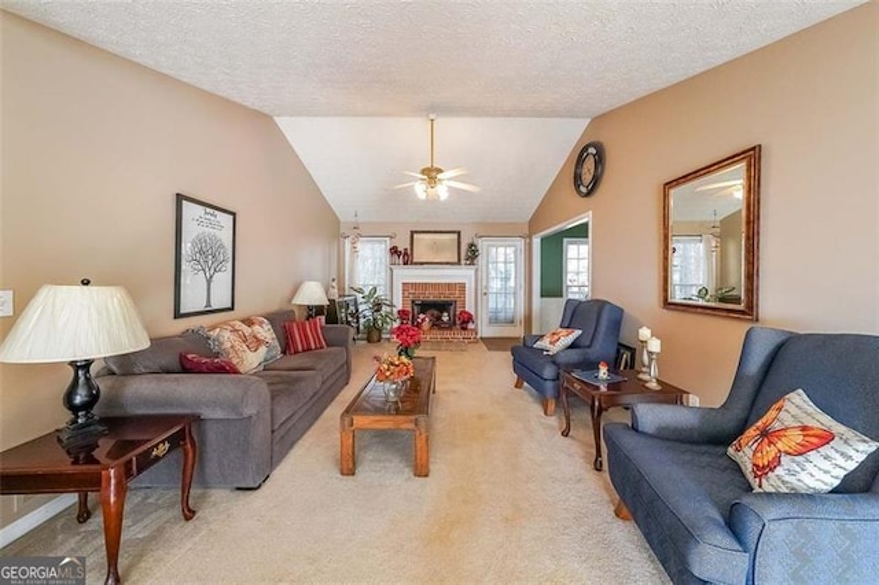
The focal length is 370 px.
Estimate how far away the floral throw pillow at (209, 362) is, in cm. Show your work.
Edges: (179, 363), (237, 367)
Actual size ≈ 38.0 cm
Apparent size = √((237 - 179)² + (367 - 363)²) = 58 px
Distance = focal length × actual size / apparent size = 370 × 38.0 / 58 = 242.4 cm
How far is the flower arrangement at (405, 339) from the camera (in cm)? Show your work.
Edges: (409, 323), (409, 358)
Actual size ≈ 30.5 cm
Apparent size = 358 - 323 = 35 px
Distance = focal length × actual size / apparent size = 370 × 30.5 / 35 = 322.4 cm
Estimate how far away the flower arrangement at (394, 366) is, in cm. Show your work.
Edges: (375, 368), (414, 368)
Actual size ≈ 28.7 cm
Apparent size = 414 - 375 = 39 px
Distance = focal length × actual size / apparent size = 370 × 28.7 / 39 = 272.3 cm
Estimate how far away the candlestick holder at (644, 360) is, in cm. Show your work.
Edges: (644, 340), (642, 380)
Actual size ≈ 31.7 cm
Apparent size = √((644 - 642)² + (380 - 340)²) = 40 px
Distance = focal length × actual size / apparent size = 370 × 31.7 / 40 = 293.2 cm
